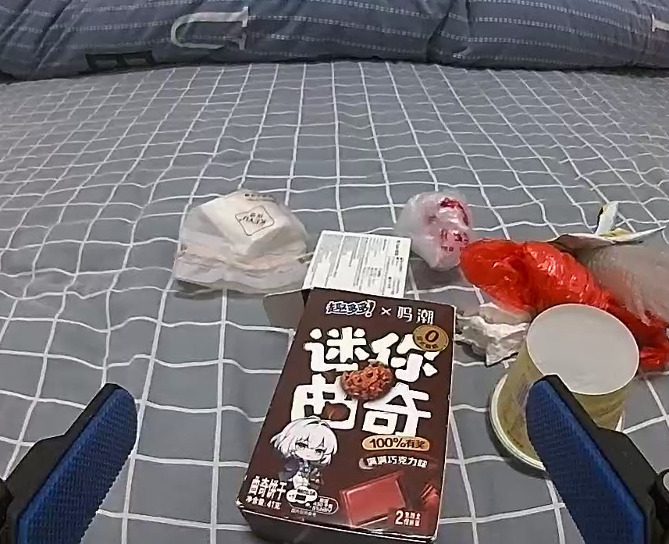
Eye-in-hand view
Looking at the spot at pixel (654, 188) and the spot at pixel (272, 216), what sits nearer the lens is the spot at pixel (272, 216).
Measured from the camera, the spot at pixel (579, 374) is 21.4 centimeters away.
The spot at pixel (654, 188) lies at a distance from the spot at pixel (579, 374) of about 41.0 centimeters.
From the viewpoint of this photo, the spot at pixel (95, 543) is 21.0 centimeters away.
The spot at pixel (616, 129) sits 62.6 centimeters from the camera.
